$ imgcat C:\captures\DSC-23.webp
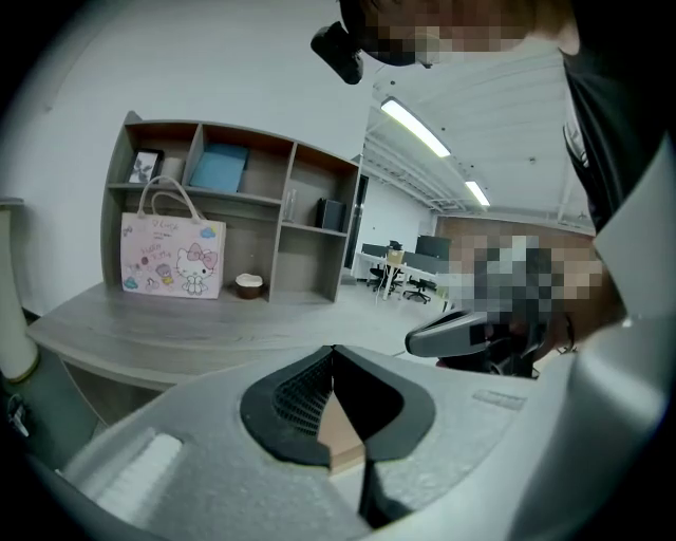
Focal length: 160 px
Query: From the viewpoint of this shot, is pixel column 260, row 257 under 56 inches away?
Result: yes
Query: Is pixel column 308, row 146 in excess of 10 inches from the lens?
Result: yes
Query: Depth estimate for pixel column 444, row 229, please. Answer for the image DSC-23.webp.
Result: 175.6 inches
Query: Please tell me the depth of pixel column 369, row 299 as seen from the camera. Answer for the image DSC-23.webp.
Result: 113.6 inches
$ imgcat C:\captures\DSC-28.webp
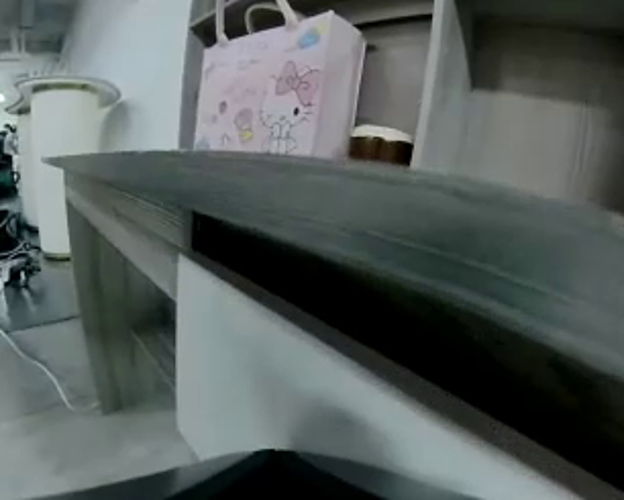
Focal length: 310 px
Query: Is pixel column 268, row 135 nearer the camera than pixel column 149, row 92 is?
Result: yes
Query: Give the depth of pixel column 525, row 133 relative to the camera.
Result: 14.3 inches
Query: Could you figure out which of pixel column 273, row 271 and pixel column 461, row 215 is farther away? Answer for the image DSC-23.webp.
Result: pixel column 461, row 215
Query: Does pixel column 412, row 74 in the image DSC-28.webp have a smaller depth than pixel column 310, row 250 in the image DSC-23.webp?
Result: yes
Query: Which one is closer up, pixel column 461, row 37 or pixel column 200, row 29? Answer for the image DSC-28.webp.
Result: pixel column 461, row 37
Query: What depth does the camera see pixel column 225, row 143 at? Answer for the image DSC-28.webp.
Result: 23.7 inches
